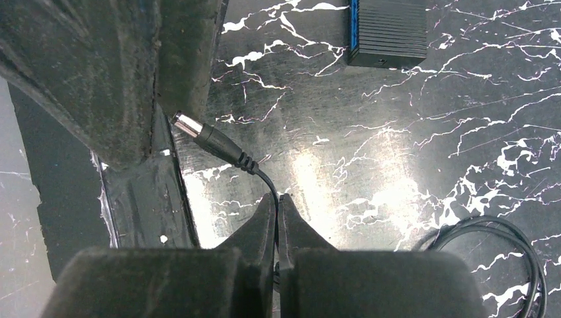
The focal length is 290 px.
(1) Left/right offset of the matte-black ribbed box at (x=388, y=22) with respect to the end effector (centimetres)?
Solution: right: 10.2
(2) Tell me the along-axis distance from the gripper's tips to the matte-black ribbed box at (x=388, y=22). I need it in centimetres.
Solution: 18.0
